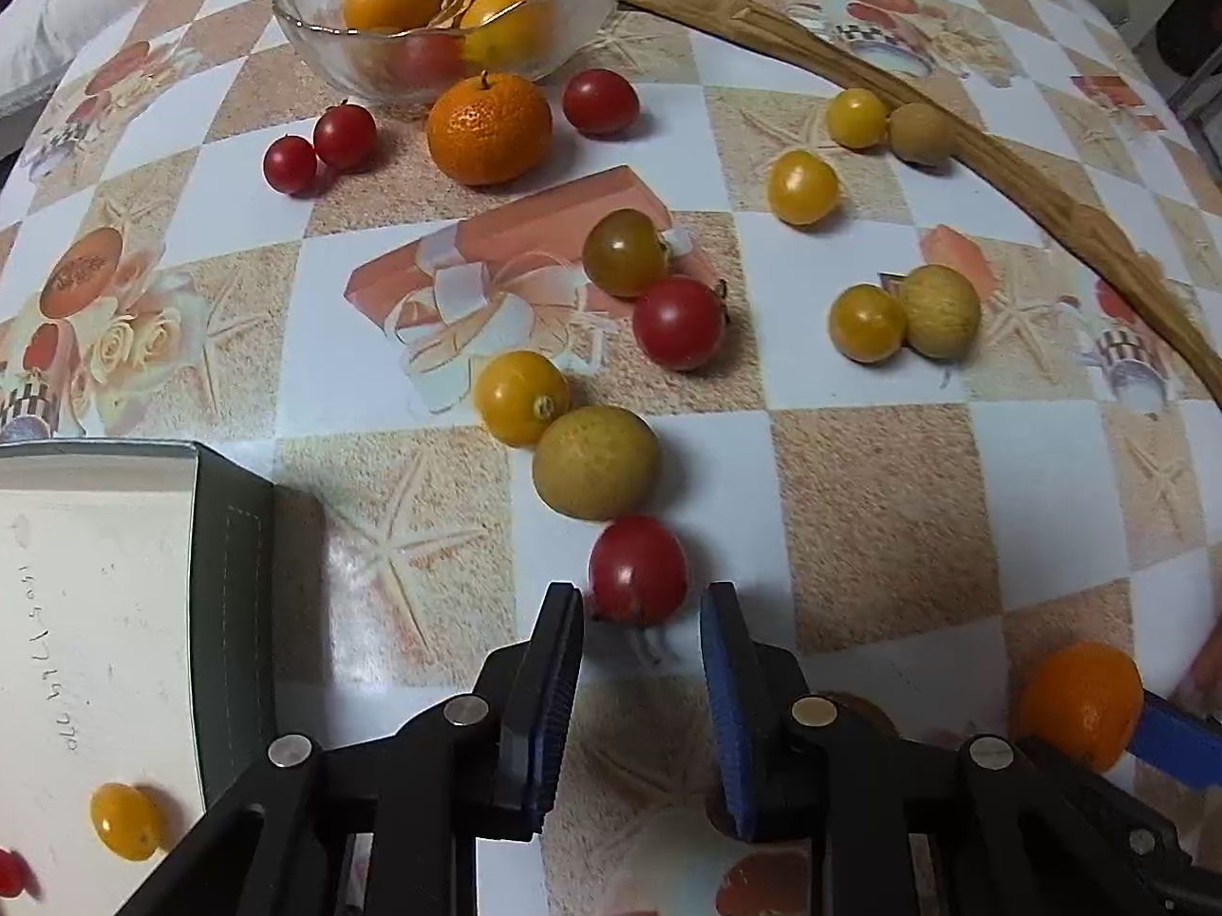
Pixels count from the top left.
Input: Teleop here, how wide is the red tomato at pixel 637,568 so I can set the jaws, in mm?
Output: 22 millimeters
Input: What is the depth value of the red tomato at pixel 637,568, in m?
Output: 0.120 meters
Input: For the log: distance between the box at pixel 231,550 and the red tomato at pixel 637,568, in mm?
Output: 92 millimeters
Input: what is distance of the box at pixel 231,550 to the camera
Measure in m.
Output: 0.107 meters
